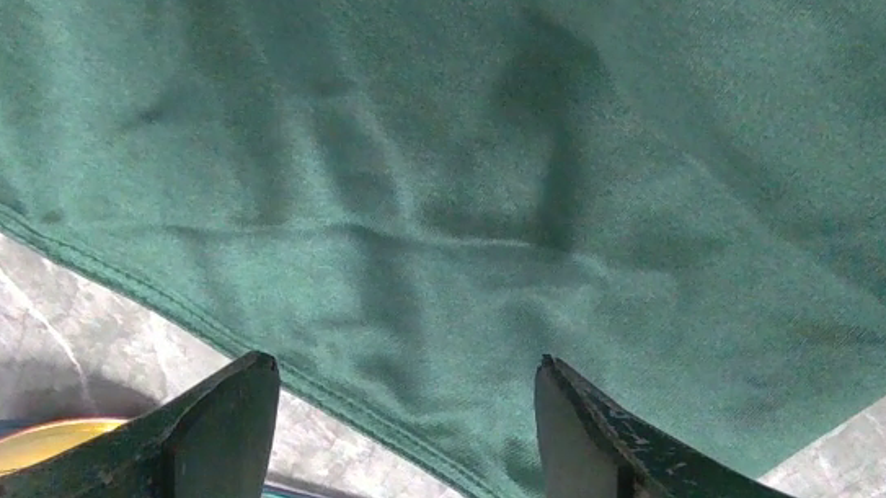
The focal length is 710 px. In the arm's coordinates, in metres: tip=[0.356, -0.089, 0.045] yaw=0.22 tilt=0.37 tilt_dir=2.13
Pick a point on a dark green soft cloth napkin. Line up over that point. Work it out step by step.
Dark green soft cloth napkin: at (686, 139)
Where the gripper would land: (426, 282)
Offset right in the picture ≈ 0.055 m
Offset up in the picture ≈ 0.041 m
Picture right, in the arm's axes = (cos(yaw), sin(yaw)) = (cos(0.22), sin(0.22)) = (0.976, 0.218)
Picture up, in the arm's axes = (-sin(yaw), cos(yaw)) = (-0.218, 0.976)
Move = offset right × picture right + offset up × picture up = 0.055 × (0.976, 0.218) + 0.041 × (-0.218, 0.976) = (0.045, 0.052) m
New position = tip + move = (0.356, -0.089) + (0.045, 0.052) = (0.401, -0.037) m
Distance to move = √(0.045² + 0.052²) = 0.069 m
Lined up to begin with (within 0.02 m)? 0.069 ≥ 0.02, so no
